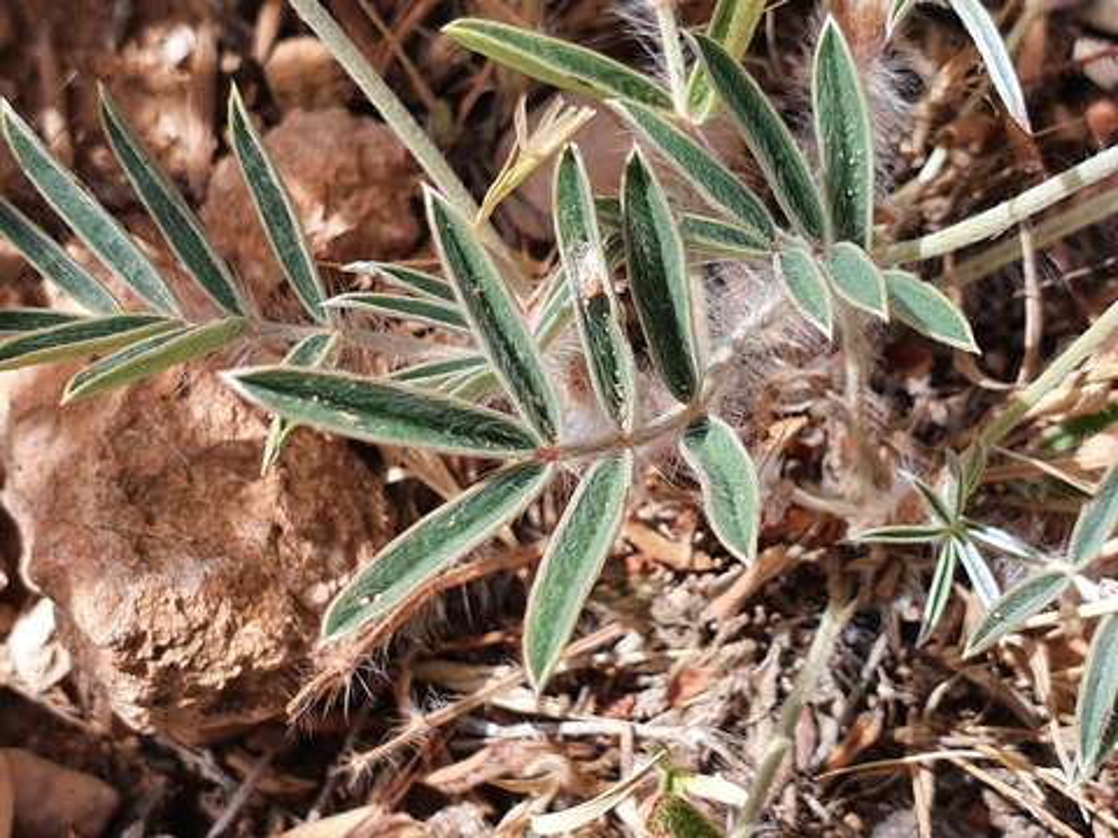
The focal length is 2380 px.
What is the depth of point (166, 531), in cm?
17.2
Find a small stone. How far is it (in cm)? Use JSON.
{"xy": [306, 75], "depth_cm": 19.0}
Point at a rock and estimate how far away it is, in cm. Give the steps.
Location: (324, 199)
Edge pixels: (220, 250), (408, 157)
Apparent size = sqrt((408 - 220)**2 + (250 - 157)**2) = 210 px
Real size ~ 1.6 cm
Distance = focal length * real size / apparent size = 2380 * 1.6 / 210 = 18.1 cm
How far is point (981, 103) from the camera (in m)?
0.18
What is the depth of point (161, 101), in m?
0.19
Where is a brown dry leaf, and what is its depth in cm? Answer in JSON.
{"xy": [660, 548], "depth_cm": 17.7}
